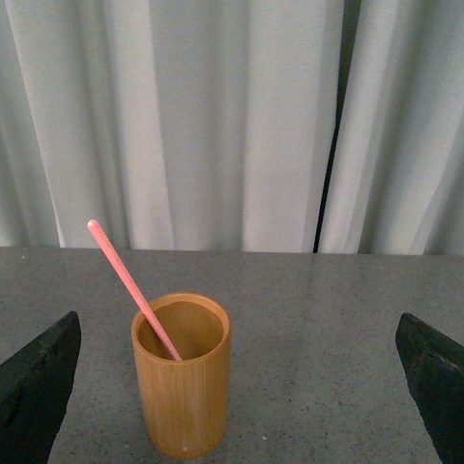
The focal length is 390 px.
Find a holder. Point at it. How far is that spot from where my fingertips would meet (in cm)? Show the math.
Where the fingertips would meet: pixel (230, 323), depth ≈ 10.0 cm
Holder: pixel (181, 380), depth ≈ 28.7 cm
Ahead = object depth − fingertip depth = 28.7 − 10.0 = 18.7 cm
Right of the fingertips ≈ -2.2 cm
Down from the fingertips ≈ 8.5 cm
Distance = √(ahead² + right² + down²) = √(18.7² + (-2.2)² + 8.5²) = 20.7 cm
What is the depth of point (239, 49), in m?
0.512
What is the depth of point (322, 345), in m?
0.460
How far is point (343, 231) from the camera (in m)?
0.628
